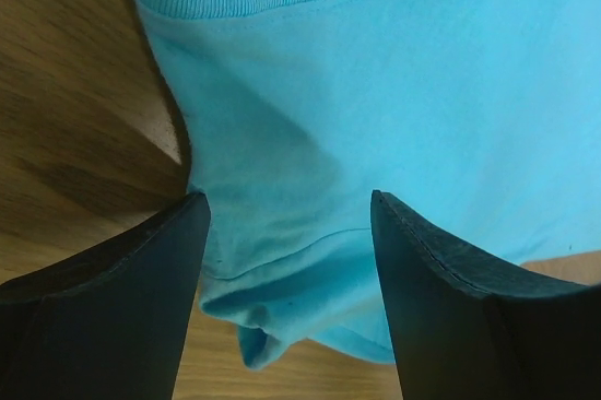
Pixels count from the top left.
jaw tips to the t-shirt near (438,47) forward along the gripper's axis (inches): 2.3
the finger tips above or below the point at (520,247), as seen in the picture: above
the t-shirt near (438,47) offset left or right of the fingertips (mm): right 59
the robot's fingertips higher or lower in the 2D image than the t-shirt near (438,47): lower
